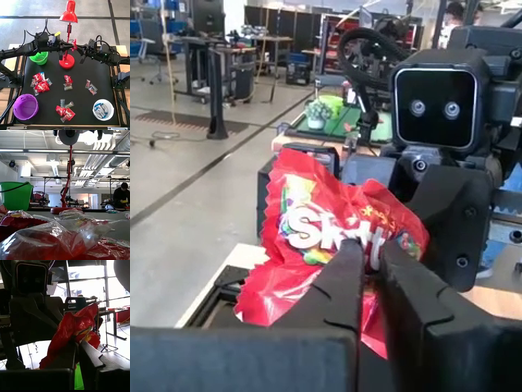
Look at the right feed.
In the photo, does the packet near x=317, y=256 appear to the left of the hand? Yes
